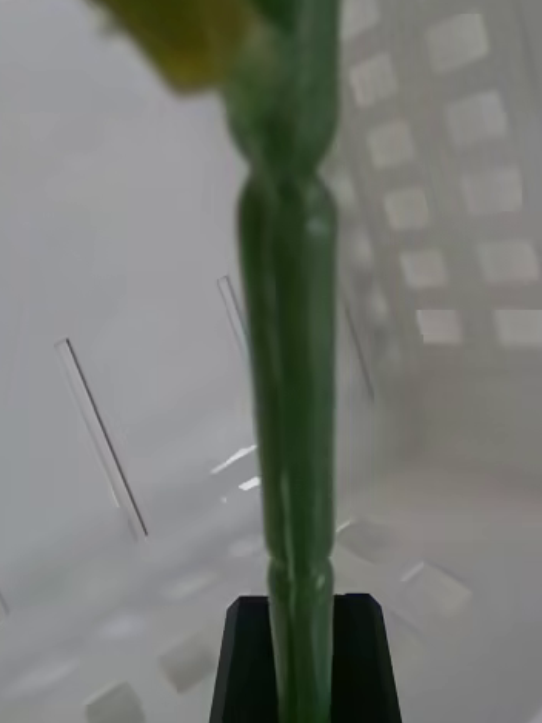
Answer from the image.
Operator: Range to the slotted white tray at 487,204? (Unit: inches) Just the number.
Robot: 7.9
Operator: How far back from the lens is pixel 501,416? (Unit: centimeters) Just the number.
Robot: 23.3
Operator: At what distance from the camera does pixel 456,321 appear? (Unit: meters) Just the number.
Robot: 0.234
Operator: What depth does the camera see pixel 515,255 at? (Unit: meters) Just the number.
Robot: 0.202
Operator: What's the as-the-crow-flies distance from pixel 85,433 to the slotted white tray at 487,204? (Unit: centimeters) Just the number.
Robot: 15.4
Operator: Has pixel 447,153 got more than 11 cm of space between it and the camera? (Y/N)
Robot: Y
